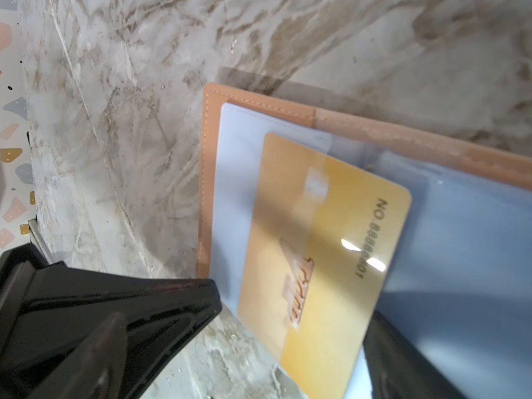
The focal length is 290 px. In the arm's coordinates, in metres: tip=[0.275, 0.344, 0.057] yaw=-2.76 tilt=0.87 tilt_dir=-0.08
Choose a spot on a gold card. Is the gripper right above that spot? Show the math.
Gold card: at (330, 214)
Where the gripper would land: (293, 296)
Error right in the picture: about 0.014 m
Error up in the picture: about 0.033 m
Picture right, in the arm's axes = (cos(yaw), sin(yaw)) = (cos(-2.76), sin(-2.76)) = (-0.928, -0.372)
Picture up, in the arm's axes = (-sin(yaw), cos(yaw)) = (0.372, -0.928)
Move = error right * picture right + error up * picture up = 0.014 * (-0.928, -0.372) + 0.033 * (0.372, -0.928) = (-0.001, -0.036) m
New position = tip + move = (0.275, 0.344) + (-0.001, -0.036) = (0.274, 0.308) m
Length of the move = sqrt((-0.001)^2 + (-0.036)^2) = 0.036 m
Lined up (within 0.02 m)? 0.036 >= 0.02, so no
